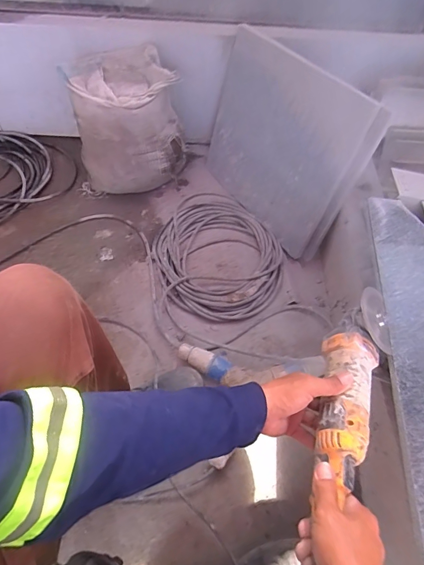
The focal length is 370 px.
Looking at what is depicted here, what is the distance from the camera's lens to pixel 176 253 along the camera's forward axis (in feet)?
3.294

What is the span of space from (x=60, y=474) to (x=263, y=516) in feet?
1.684

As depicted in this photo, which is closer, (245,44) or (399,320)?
(399,320)

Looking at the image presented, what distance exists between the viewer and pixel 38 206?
1.100 m

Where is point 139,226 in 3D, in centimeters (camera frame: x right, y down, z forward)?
(-21.1, -16.2, 108.3)

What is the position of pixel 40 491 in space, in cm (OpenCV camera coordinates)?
(-13.5, 16.6, 29.5)

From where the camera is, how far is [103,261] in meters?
1.009

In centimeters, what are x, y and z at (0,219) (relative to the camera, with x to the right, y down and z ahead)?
(-60.8, -18.1, 107.5)

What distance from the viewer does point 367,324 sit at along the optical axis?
592mm

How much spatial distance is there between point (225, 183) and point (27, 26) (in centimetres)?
69.9

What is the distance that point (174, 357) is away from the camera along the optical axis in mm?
849

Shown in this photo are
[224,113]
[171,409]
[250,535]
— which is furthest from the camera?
[224,113]

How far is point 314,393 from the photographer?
19.15 inches

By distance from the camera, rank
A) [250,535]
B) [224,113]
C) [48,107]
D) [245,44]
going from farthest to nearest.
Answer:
[48,107] → [224,113] → [245,44] → [250,535]

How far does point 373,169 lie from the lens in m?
0.891

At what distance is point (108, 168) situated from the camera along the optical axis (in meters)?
1.086

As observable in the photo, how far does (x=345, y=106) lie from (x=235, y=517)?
84.0 cm

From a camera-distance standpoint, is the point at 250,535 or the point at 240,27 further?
the point at 240,27

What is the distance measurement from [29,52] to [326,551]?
135.7 cm

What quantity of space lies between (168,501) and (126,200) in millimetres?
821

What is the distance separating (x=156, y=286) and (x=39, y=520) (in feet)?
2.265

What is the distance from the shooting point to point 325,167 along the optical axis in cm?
84.9

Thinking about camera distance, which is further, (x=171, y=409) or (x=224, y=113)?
(x=224, y=113)
